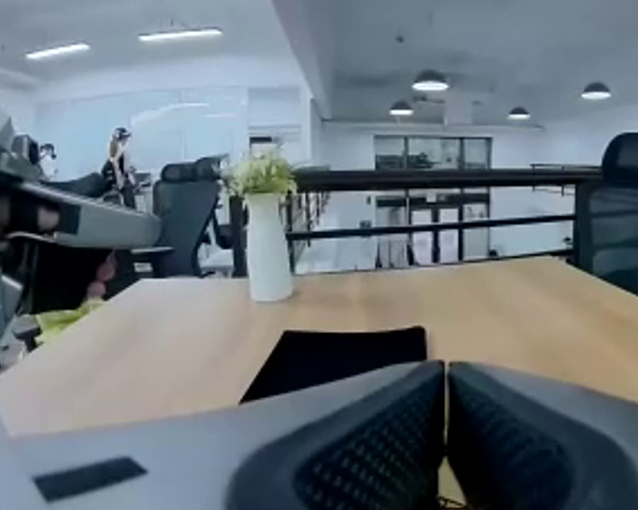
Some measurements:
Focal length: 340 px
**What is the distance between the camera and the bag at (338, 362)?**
52.0 cm

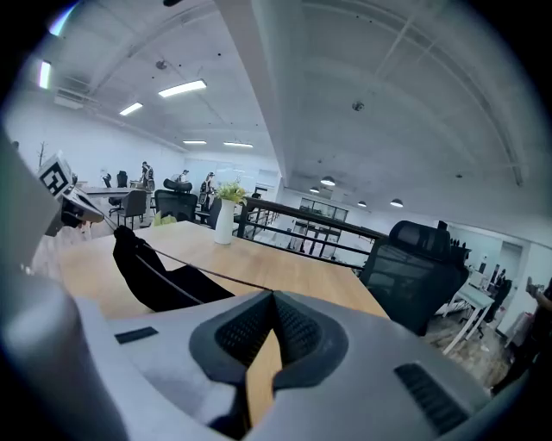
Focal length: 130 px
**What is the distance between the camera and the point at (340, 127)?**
264.3 cm

